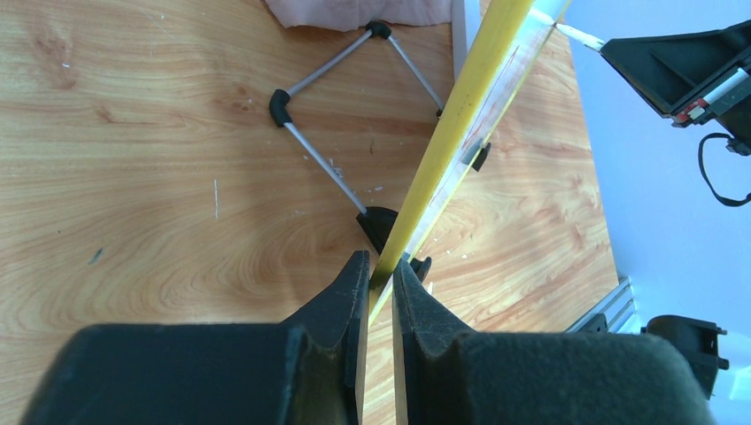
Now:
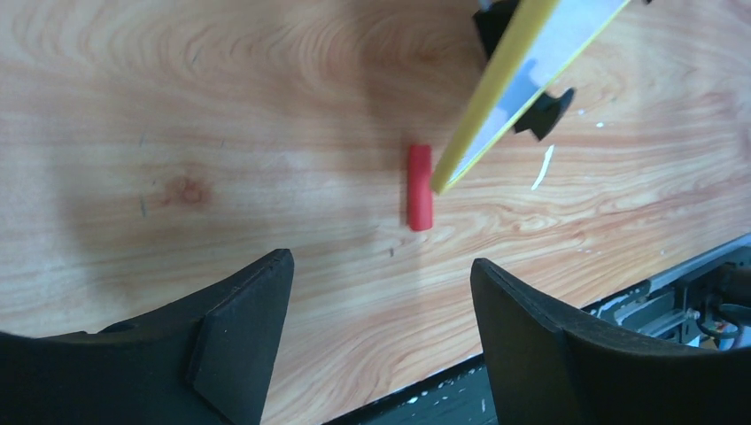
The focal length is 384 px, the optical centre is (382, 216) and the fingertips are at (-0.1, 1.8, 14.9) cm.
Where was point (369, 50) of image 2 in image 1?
[288, 254]
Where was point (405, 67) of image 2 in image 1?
[314, 259]
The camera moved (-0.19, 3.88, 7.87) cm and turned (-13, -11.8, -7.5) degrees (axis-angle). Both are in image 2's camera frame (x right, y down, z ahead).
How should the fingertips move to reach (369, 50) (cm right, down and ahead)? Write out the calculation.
Match in image 1: (288, 254)
Lens distortion: small
With the camera's turn undone = (288, 254) rotated by (13, 11.8, 7.5) degrees = (370, 159)
Parallax in y = 159 − 50 = 109 px
Pixels from centre = 159 − 216 = -57 px
Depth = (focal length × move down − pixels from centre × move ahead) ÷ parallax = (384 × 3.88 − (-57) × 7.87) ÷ 109 = (1489.92 − (-448.59)) ÷ 109 = 1938.51 ÷ 109 = 17.8 cm
Right of the camera = (x − centre x) × depth ÷ focal length = (369 − 382) × 17.8 ÷ 384 = -0.6 cm
Down from the camera = (y − centre y) × depth ÷ focal length = (50 − 216) × 17.8 ÷ 384 = -7.7 cm
Offset = (right, down, depth) − fingertips = (-0.6, -7.7, 17.8) − (-0.1, 1.8, 14.9) = (-0.5, -9.5, 2.9) cm
If I closed now, would that point be between the fingertips? no
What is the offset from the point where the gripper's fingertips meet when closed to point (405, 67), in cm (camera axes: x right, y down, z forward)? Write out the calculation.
Match in image 1: (314, 259)
Lens distortion: small
With the camera's turn undone = (314, 259) rotated by (13, 11.8, 7.5) degrees = (395, 167)
Parallax in y = 167 − 67 = 100 px
Pixels from centre = 167 − 216 = -49 px
Depth = (focal length × move down − pixels from centre × move ahead) ÷ parallax = (384 × 3.88 − (-49) × 7.87) ÷ 100 = (1489.92 − (-385.63)) ÷ 100 = 1875.55 ÷ 100 = 18.8 cm
Right of the camera = (x − centre x) × depth ÷ focal length = (405 − 382) × 18.8 ÷ 384 = 1.1 cm
Down from the camera = (y − centre y) × depth ÷ focal length = (67 − 216) × 18.8 ÷ 384 = -7.3 cm
Offset = (right, down, depth) − fingertips = (1.1, -7.3, 18.8) − (-0.1, 1.8, 14.9) = (1.2, -9.1, 3.9) cm
If I closed now, would that point be between the fingertips? no
